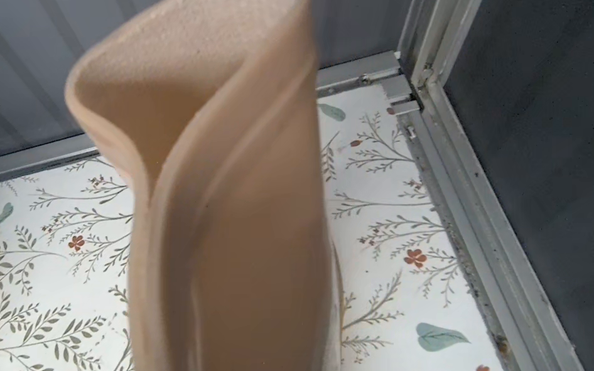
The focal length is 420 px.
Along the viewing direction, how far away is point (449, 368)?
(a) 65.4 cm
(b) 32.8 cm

b

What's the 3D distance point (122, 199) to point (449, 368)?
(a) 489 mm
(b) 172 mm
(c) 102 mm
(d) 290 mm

d

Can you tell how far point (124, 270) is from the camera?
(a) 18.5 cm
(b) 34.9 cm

b

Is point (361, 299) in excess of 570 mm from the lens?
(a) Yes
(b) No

b

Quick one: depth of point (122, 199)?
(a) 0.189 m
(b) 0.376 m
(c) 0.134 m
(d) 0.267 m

b

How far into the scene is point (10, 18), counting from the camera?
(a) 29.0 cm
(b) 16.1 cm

a

